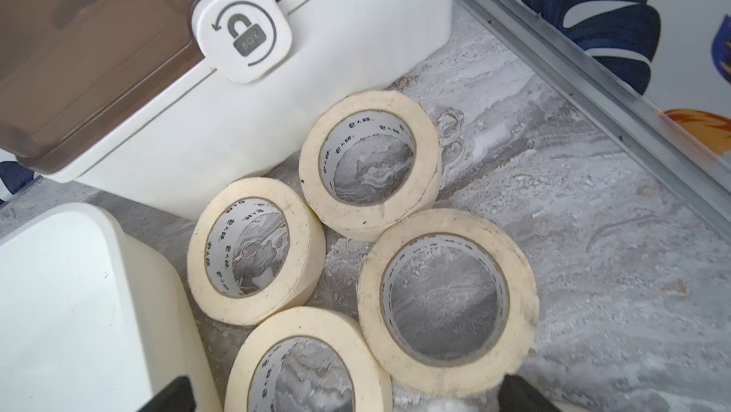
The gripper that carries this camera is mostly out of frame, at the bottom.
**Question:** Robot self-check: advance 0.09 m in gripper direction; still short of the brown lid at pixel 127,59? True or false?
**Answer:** true

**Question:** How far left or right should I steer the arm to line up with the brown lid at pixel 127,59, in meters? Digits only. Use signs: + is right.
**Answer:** -0.128

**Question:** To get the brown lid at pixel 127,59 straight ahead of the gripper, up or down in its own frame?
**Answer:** up

